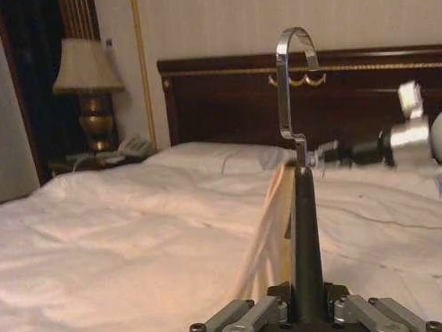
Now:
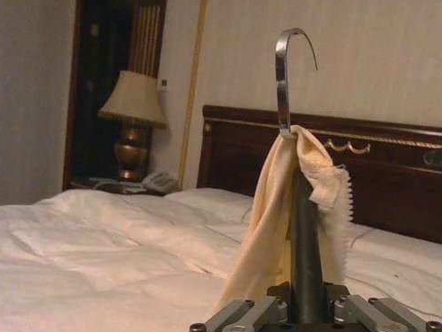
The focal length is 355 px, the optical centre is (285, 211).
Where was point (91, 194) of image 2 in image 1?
[81, 176]
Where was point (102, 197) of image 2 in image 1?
[93, 177]
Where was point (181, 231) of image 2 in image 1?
[176, 195]
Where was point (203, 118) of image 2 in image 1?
[160, 74]
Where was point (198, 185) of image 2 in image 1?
[171, 143]
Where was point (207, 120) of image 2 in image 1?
[164, 75]
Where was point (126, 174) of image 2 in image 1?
[99, 145]
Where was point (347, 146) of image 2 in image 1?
[304, 79]
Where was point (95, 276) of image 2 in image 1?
[121, 249]
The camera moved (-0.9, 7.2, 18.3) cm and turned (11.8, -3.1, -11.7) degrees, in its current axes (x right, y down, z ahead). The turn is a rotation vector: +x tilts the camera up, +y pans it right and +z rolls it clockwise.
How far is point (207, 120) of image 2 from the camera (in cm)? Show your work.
In image 1: (164, 75)
Lens distortion: small
Corrected for the turn = (164, 75) rotated by (-11.8, 3.1, 11.7) degrees = (212, 137)
Parallax in y = 137 - 120 = 17 px
Pixels from centre = 137 - 211 = -74 px
Depth = (focal length * move down - pixels from centre * move ahead) / parallax = (355 * 7.2 - (-74) * 18.3) / 17 = (2556 - (-1354.2)) / 17 = 3910.2 / 17 = 230.0 cm
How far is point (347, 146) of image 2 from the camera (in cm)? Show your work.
In image 1: (304, 79)
Lens distortion: small
Corrected for the turn = (304, 79) rotated by (-11.8, 3.1, 11.7) degrees = (340, 164)
Parallax in y = 164 - 146 = 18 px
Pixels from centre = 164 - 211 = -47 px
Depth = (focal length * move down - pixels from centre * move ahead) / parallax = (355 * 7.2 - (-47) * 18.3) / 18 = (2556 - (-860.1)) / 18 = 3416.1 / 18 = 189.8 cm
